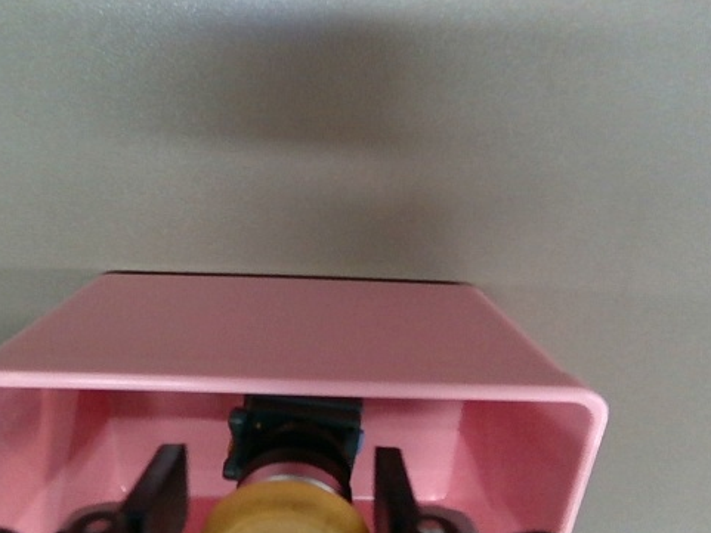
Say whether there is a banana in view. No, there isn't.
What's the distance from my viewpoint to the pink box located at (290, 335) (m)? The camera is 0.145 m from the pink box located at (290, 335).
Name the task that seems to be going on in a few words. Working at an open container
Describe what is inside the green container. The container is pink, not green, and a dark fitting with a rounded yellow part in front of it appears within its opening.
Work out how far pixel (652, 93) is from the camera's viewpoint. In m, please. Estimated at 0.175 m.
